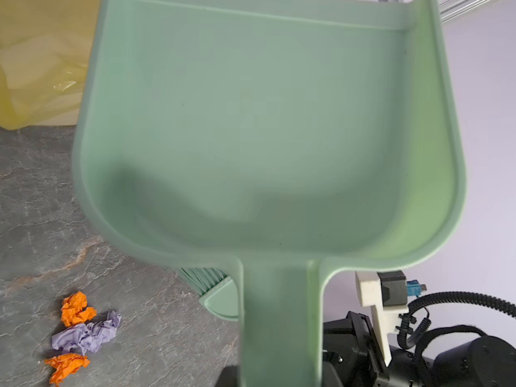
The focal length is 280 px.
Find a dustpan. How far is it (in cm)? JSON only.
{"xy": [267, 155], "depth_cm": 12.8}
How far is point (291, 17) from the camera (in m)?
0.131
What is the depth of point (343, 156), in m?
0.130
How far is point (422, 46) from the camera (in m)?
0.129
